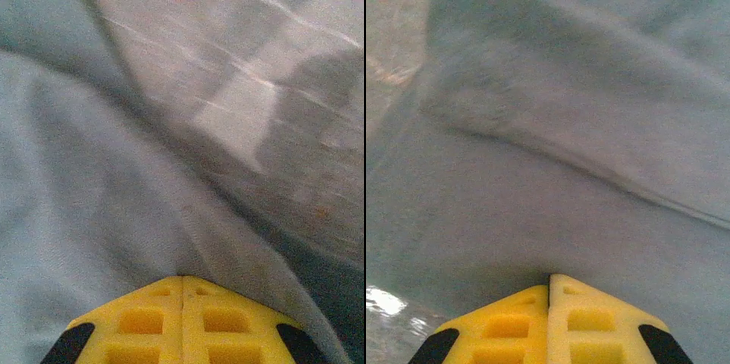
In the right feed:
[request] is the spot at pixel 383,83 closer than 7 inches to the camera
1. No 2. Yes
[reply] 2
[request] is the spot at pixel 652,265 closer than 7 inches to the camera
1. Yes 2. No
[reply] 1
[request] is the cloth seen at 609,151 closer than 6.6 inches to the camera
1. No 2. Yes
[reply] 2
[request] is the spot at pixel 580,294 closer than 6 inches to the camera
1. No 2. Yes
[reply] 2
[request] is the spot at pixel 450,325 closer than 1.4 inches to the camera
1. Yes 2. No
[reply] 2
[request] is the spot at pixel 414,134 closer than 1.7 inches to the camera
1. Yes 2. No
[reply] 2
